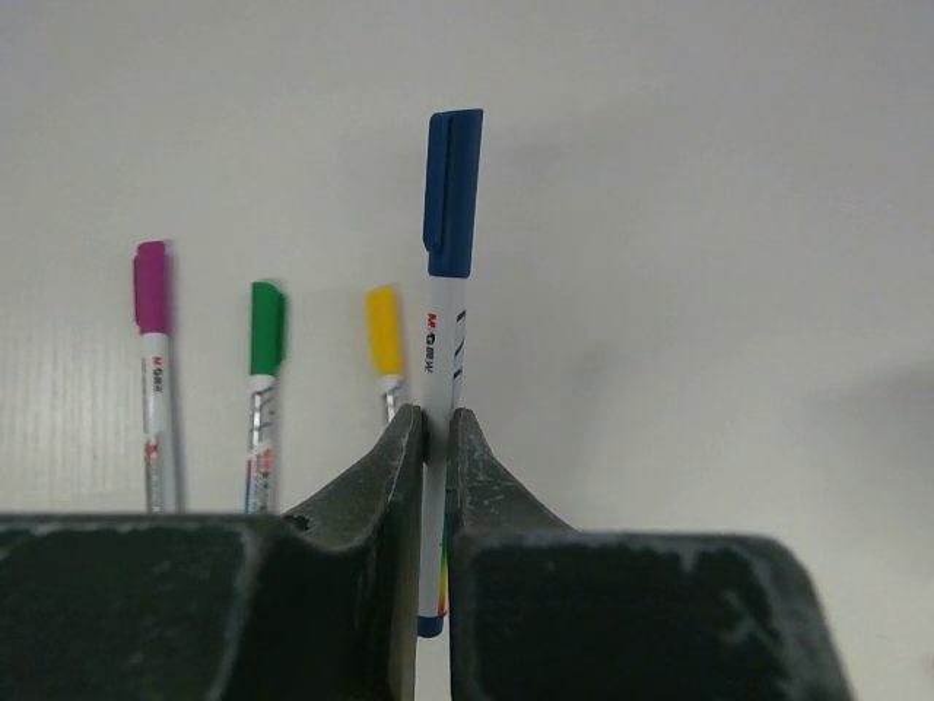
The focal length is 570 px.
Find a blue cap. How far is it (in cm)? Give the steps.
Position in the image: (453, 171)
Edge pixels: (444, 277), (456, 111)
Apparent size = sqrt((456 - 444)^2 + (277 - 111)^2) = 166 px
Physical size: about 3.9 cm
Depth = focal length * physical size / apparent size = 570 * 3.9 / 166 = 13.4 cm
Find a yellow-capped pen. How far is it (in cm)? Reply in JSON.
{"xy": [384, 320], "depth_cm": 25.2}
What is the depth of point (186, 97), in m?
0.276
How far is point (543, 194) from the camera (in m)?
0.292
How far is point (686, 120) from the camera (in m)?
0.321
